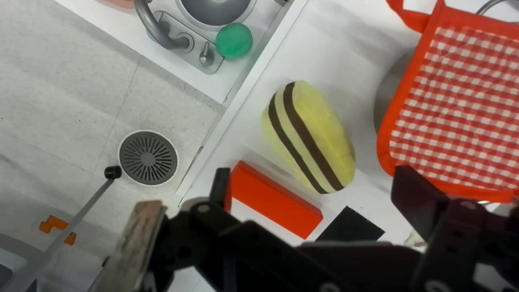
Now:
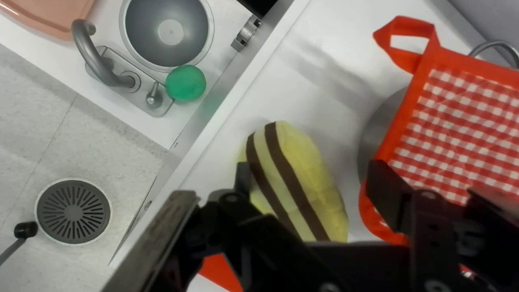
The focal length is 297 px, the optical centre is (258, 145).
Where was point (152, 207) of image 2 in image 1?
[202, 151]
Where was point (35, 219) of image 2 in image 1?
[118, 163]
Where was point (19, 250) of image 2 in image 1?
[109, 189]
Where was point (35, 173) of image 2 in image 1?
[115, 126]
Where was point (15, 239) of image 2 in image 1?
[106, 179]
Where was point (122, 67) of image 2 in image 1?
[177, 29]
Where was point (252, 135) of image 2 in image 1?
[275, 94]
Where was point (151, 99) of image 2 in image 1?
[204, 58]
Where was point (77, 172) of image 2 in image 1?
[148, 124]
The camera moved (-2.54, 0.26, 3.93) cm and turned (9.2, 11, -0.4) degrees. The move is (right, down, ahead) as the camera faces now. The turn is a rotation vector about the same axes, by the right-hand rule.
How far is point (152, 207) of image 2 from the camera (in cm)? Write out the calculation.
In image 1: (202, 151)
Lens distortion: small
Without the rotation = (202, 151) rotated by (-9.2, -11, 0.4) degrees = (138, 201)
Parallax in x = 138 - 152 = -14 px
Pixels from centre = 138 - 258 = -120 px
Depth = (focal length * move right - pixels from centre * move ahead) / parallax = (297 * (-2.54) - (-120) * 3.93) / (-14) = (-754.38 - (-471.6)) / (-14) = -282.78 / (-14) = 20.2 cm
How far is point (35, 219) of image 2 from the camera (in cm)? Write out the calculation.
In image 1: (118, 163)
Lens distortion: small
Without the rotation = (118, 163) rotated by (-9.2, -11, 0.4) degrees = (35, 216)
Parallax in y = 216 - 219 = -3 px, too small to triangulate
Depth by eye ≈ 101.3 cm
